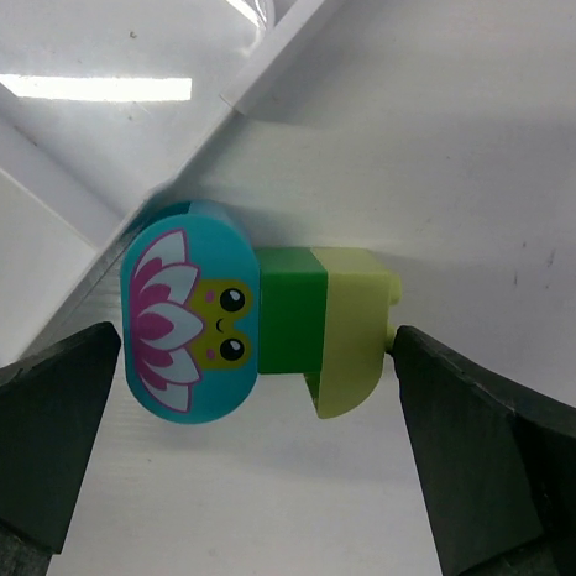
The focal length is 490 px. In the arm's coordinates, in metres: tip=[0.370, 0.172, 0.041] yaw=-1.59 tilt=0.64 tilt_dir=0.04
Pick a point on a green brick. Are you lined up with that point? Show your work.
Green brick: at (292, 273)
Spot straight below the gripper: (253, 336)
Error right in the picture ≈ 0.013 m
Error up in the picture ≈ 0.022 m
Picture right, in the arm's axes = (cos(yaw), sin(yaw)) = (cos(-1.59), sin(-1.59)) = (-0.019, -1.000)
Picture up, in the arm's axes = (-sin(yaw), cos(yaw)) = (1.000, -0.019)
Move = error right × picture right + error up × picture up = 0.013 × (-0.019, -1.000) + 0.022 × (1.000, -0.019) = (0.022, -0.013) m
Goal = tip + move = (0.370, 0.172) + (0.022, -0.013) = (0.392, 0.159) m
Distance to move = √(0.022² + (-0.013)²) = 0.026 m
Lined up (within 0.02 m)? 0.026 ≥ 0.02, so no
